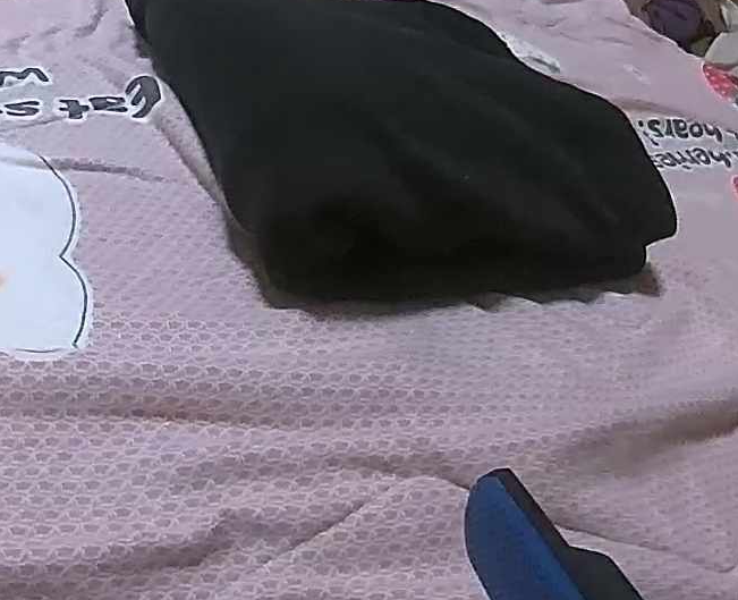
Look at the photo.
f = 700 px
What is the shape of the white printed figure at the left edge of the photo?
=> Rounded and lobed, like a cloud
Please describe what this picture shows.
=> A folded black cloth item lies on a pink printed fabric with lettering, and a blue and black gripper finger is visible at the bottom edge.
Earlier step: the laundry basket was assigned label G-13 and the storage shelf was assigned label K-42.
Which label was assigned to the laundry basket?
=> G-13
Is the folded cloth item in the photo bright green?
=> No, it is black.
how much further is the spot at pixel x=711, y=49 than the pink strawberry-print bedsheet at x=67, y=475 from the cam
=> Roughly 1.346 m
